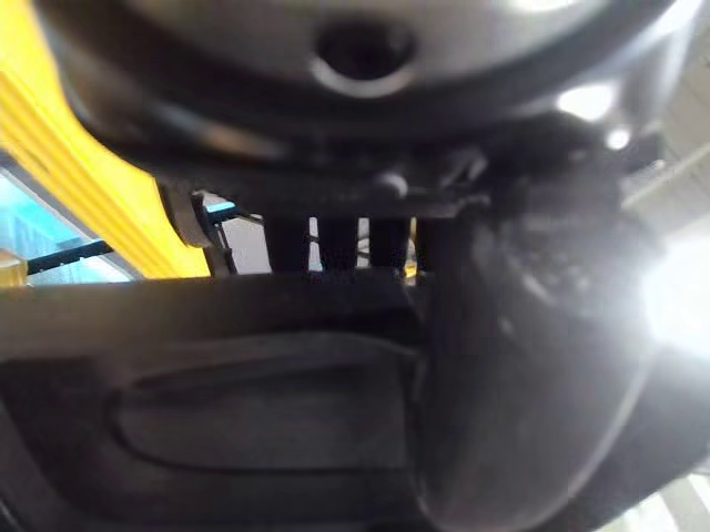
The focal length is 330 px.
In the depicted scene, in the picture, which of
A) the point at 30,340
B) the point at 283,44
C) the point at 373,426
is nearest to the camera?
the point at 283,44

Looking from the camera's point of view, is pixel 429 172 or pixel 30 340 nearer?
pixel 429 172

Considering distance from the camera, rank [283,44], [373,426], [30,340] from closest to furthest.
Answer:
1. [283,44]
2. [373,426]
3. [30,340]

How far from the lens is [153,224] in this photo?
53.7 cm

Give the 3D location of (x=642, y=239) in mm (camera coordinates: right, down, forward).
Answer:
(38, -7, 47)

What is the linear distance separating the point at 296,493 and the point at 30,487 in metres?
0.087

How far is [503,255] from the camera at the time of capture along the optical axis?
0.160 feet

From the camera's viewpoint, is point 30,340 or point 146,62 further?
point 30,340

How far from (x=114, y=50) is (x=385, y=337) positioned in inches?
2.79

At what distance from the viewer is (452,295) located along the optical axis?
0.182ft

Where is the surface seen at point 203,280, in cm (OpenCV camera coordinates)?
(-5.8, -0.3, 11.4)

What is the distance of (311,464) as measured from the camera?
0.354ft

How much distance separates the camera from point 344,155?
0.052m

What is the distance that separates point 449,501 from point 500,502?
1.0 centimetres

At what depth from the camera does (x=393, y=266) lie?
148 millimetres

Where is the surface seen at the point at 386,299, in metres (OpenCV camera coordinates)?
(0.003, 0.002, 0.066)

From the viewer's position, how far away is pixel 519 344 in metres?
0.051

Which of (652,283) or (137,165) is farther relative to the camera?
(137,165)

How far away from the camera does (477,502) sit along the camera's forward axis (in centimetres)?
6.4

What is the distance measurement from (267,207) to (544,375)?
0.199 feet

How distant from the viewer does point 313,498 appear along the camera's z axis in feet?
0.281

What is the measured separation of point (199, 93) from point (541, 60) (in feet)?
0.165

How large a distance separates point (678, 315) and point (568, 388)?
0.79 inches
